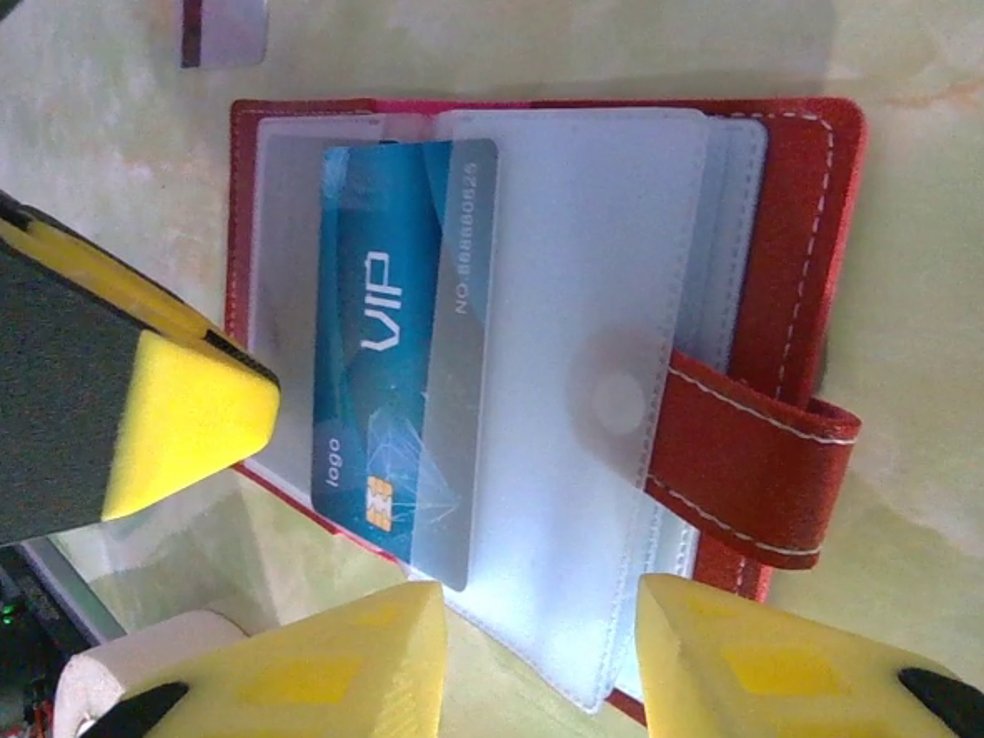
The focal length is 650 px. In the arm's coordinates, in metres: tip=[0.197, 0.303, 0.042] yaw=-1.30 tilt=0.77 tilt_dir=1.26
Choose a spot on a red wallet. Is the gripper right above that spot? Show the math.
Red wallet: pixel (751, 453)
Spot straight below the gripper: (604, 573)
Error right in the picture: about 0.025 m
Error up in the picture: about 0.022 m
Picture right, in the arm's axes = (cos(yaw), sin(yaw)) = (cos(-1.30), sin(-1.30)) = (0.267, -0.964)
Picture up, in the arm's axes = (-sin(yaw), cos(yaw)) = (0.964, 0.267)
Move = error right * picture right + error up * picture up = 0.025 * (0.267, -0.964) + 0.022 * (0.964, 0.267) = (0.028, -0.018) m
Target = tip + move = (0.197, 0.303) + (0.028, -0.018) = (0.225, 0.285) m
Length of the move = sqrt(0.028^2 + (-0.018)^2) = 0.033 m
Lined up (within 0.02 m)? 0.033 >= 0.02, so no
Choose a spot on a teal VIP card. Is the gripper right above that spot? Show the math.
Teal VIP card: pixel (408, 210)
Spot straight below the gripper: (604, 573)
Error right in the picture: about -0.043 m
Error up in the picture: about 0.065 m
Picture right, in the arm's axes = (cos(yaw), sin(yaw)) = (cos(-1.30), sin(-1.30)) = (0.267, -0.964)
Picture up, in the arm's axes = (-sin(yaw), cos(yaw)) = (0.964, 0.267)
Move = error right * picture right + error up * picture up = -0.043 * (0.267, -0.964) + 0.065 * (0.964, 0.267) = (0.051, 0.059) m
Target = tip + move = (0.197, 0.303) + (0.051, 0.059) = (0.248, 0.362) m
Length of the move = sqrt(0.051^2 + 0.059^2) = 0.078 m
Lined up (within 0.02 m)? 0.078 >= 0.02, so no
